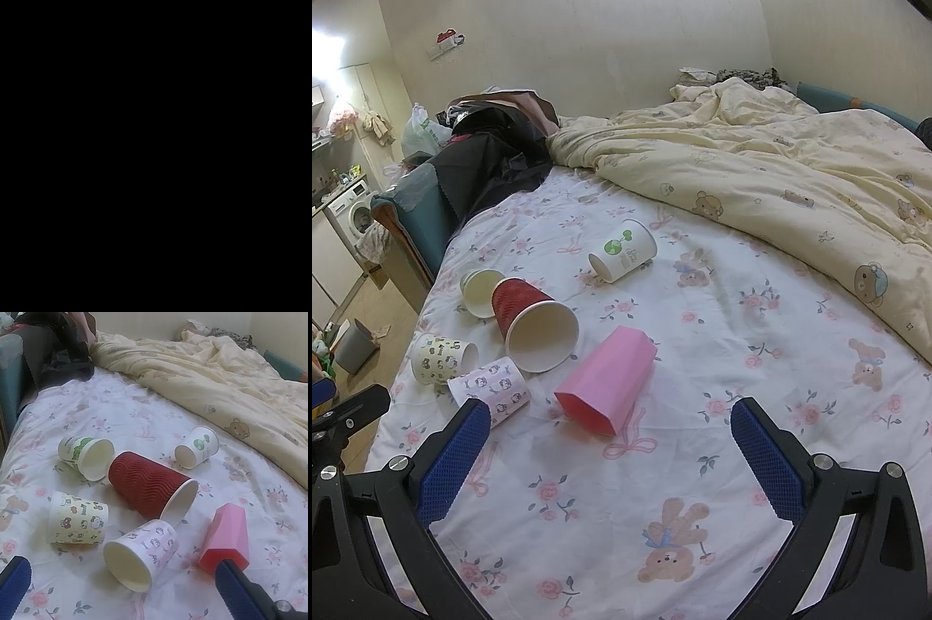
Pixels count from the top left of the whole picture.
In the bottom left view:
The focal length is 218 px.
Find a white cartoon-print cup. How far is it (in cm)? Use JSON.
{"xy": [142, 553], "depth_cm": 21.4}
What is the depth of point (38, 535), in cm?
27.5
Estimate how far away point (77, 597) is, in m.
0.234
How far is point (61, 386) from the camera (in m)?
0.581
